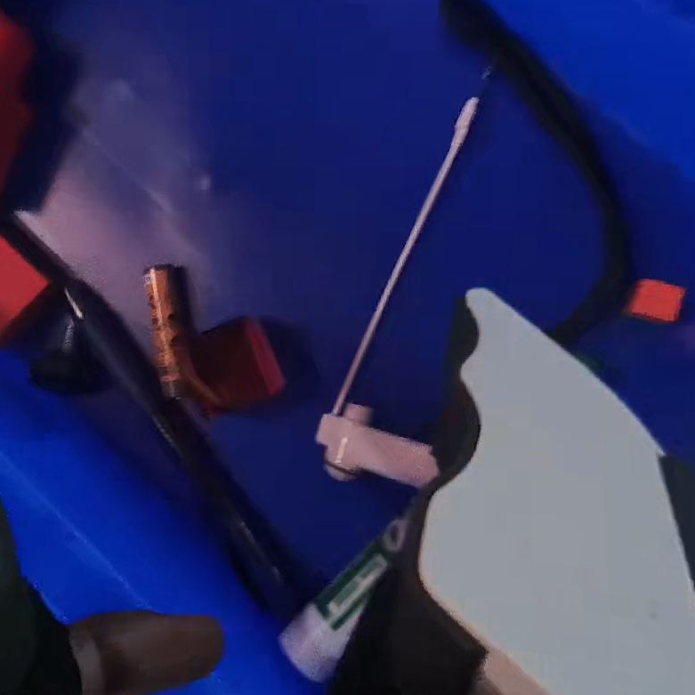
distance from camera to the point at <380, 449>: 21.5 centimeters
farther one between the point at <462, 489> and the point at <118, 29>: the point at <118, 29>
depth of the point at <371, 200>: 23.2 centimeters
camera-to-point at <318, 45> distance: 23.1 centimeters
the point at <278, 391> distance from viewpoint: 21.8 centimeters
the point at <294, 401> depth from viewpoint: 23.5 centimeters
